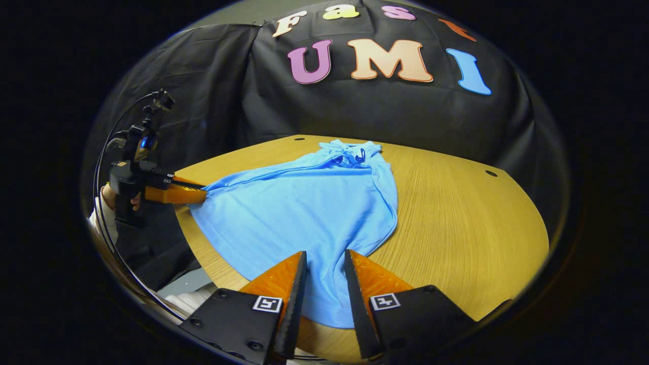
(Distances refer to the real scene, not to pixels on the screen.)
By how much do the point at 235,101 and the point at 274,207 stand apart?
106.9 cm

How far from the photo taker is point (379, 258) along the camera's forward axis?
6.01 inches

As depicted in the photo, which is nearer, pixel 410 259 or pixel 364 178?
pixel 410 259

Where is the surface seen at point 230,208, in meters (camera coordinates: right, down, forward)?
(-0.153, 0.038, 0.230)

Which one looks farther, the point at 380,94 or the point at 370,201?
the point at 380,94

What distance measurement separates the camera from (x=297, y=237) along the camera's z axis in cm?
18.4

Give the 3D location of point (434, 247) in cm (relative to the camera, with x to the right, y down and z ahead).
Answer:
(13.6, 8.4, 15.4)

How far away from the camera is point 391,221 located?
20.6cm

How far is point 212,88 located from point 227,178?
86.9cm

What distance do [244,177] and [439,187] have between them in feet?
1.41

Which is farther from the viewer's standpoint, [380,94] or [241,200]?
[380,94]

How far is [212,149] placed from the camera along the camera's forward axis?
2.627ft

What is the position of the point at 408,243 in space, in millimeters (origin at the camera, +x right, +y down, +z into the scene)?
(103, 78, 167)

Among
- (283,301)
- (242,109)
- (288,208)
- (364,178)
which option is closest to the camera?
(283,301)

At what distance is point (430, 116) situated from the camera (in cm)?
51.6

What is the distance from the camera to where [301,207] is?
0.789 feet

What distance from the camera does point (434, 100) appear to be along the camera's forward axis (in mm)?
464

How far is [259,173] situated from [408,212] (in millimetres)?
306

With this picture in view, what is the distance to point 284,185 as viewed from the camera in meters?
0.30

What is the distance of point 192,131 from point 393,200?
39.21 inches

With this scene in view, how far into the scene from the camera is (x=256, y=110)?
36.00 inches

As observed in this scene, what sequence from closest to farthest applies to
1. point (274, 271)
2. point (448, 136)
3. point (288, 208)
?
point (274, 271)
point (288, 208)
point (448, 136)

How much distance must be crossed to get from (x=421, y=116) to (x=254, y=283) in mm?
771
